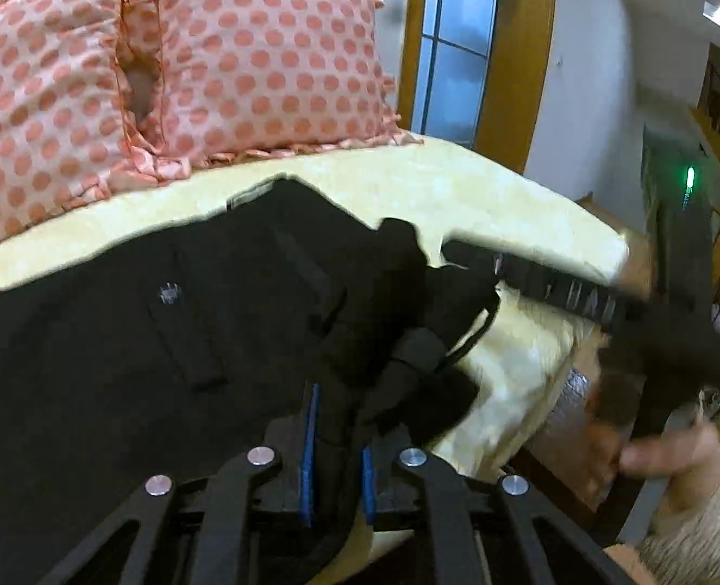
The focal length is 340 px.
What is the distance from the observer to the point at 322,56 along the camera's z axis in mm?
417

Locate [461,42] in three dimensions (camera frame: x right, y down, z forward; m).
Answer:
(0.484, -1.152, 1.170)

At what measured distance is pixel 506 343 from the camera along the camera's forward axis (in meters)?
0.202

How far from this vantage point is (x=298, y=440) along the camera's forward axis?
8.2cm

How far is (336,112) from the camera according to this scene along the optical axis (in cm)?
47.3

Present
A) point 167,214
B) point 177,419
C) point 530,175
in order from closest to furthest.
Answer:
point 177,419 → point 167,214 → point 530,175

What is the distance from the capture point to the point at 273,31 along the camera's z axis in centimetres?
36.0

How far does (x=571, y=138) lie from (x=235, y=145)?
2405 mm

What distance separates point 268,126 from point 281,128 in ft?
0.067

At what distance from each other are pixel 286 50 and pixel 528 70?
1.481 metres

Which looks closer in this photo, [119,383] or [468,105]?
[119,383]

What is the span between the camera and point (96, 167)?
0.315 meters

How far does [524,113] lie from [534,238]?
1.499 m

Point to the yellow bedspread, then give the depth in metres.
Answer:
(448, 196), 0.388 metres

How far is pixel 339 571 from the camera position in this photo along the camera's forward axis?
3.81 inches

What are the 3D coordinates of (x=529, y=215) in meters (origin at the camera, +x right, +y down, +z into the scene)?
(0.224, -0.104, 0.392)

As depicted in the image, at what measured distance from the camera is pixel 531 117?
1.373m

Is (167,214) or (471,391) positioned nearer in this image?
(471,391)
